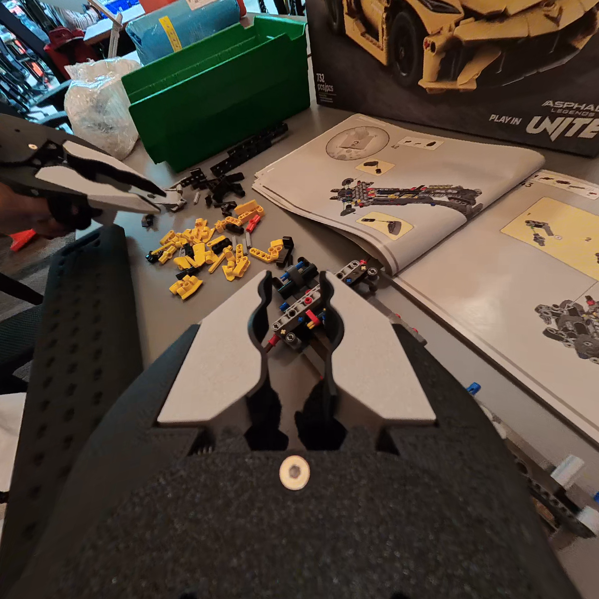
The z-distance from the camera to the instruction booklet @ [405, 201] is 9.5 inches.
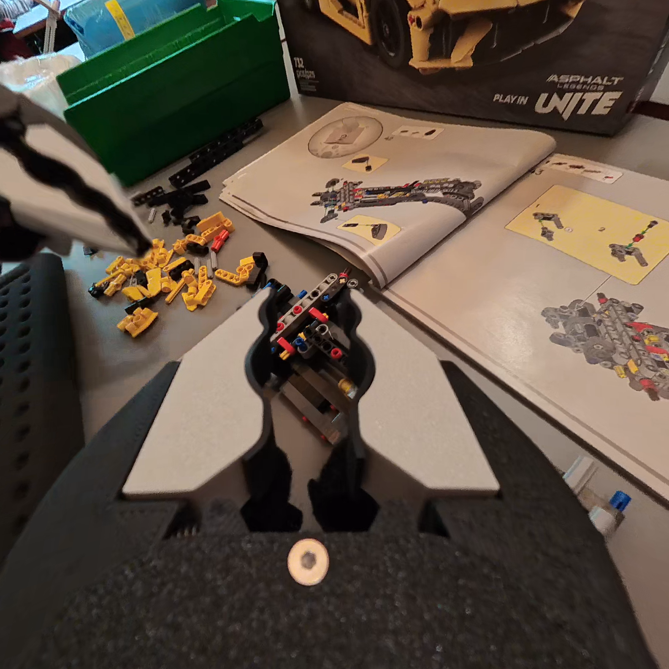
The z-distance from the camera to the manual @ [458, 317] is 8.6 inches.
